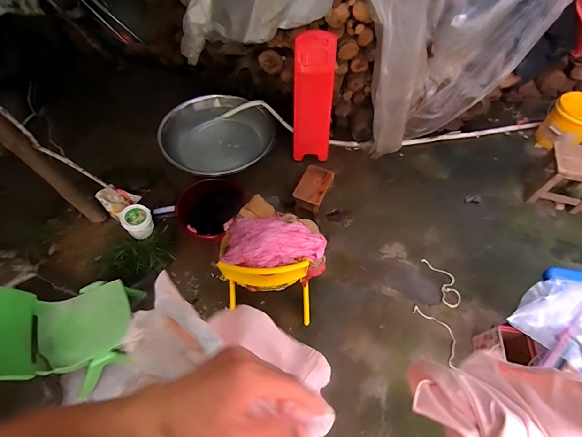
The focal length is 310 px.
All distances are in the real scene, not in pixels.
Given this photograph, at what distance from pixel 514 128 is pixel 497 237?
750 millimetres

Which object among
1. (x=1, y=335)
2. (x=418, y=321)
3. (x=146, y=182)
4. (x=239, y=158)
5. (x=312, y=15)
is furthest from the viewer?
(x=239, y=158)

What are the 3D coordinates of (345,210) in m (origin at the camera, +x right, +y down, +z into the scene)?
(0.283, -0.043, 1.637)

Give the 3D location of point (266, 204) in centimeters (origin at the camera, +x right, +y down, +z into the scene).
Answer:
(-9.0, -5.4, 117.4)

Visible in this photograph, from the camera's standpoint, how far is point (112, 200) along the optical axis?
57.22 inches

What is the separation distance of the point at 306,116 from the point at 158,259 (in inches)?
39.77

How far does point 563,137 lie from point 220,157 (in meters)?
1.858

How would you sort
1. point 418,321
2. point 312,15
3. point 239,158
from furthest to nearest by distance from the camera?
point 239,158, point 312,15, point 418,321

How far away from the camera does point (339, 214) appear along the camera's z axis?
1613 mm

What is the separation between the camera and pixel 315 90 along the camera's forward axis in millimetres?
1568

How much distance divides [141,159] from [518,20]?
1.893m

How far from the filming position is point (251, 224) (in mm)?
1071

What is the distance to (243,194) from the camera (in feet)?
5.757

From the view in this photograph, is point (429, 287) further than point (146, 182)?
No

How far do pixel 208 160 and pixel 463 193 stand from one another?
142.5cm

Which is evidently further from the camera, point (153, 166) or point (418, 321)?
point (153, 166)

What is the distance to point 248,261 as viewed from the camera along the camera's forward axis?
98.7 cm

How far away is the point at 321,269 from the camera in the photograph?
105.6 centimetres

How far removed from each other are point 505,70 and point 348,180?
89.6 cm

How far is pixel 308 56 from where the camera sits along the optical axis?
1.516 m

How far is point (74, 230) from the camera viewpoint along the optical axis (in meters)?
1.395

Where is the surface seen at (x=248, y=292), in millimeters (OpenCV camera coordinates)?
(-190, 333, 1405)

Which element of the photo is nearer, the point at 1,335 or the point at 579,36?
the point at 1,335
